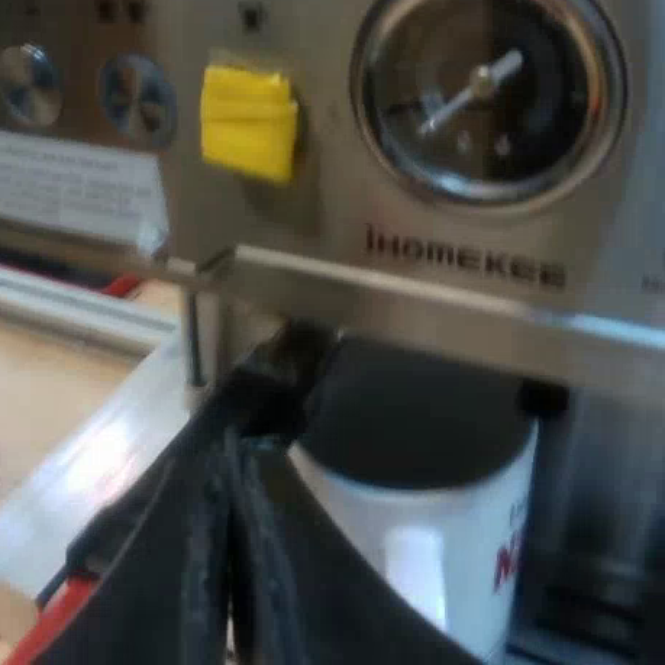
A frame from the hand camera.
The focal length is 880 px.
If a person described the mug as being to the left of the yellow tag at column 249, row 119 here, did they make an error?
Yes

Is it true that the mug is closer to the camera than the pressure gauge?
No

After swapping the positions of the pressure gauge and the yellow tag at column 249, row 119 in an editor, which side of the pressure gauge is the yellow tag at column 249, row 119 on, right or left?
Right

With scissors working up from the picture's bottom, which of the mug or the pressure gauge do they reach first?
The mug

If the photo were a map with north at the top, would the pressure gauge be south of the mug?
No

